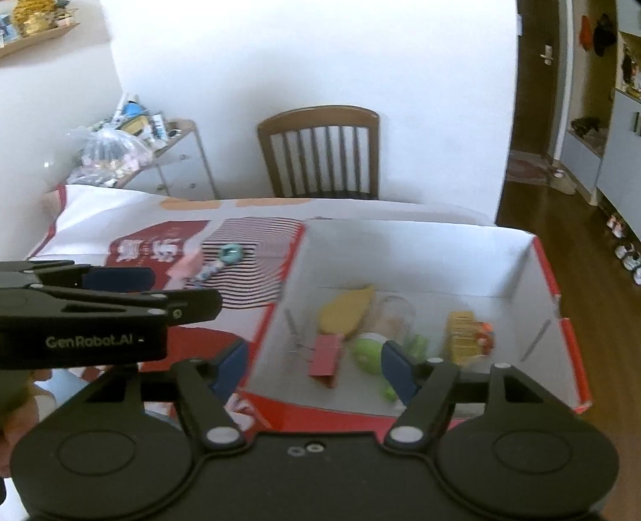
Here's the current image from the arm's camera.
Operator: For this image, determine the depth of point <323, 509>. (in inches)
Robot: 1.4 in from the camera.
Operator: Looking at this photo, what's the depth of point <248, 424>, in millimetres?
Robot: It's about 284 mm away.
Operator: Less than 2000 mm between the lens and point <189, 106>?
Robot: yes
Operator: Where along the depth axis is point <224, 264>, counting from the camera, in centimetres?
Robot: I'd say 47.0 cm.
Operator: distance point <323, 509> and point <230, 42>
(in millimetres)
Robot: Best guess: 1273 mm.
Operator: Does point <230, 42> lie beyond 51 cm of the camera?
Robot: yes
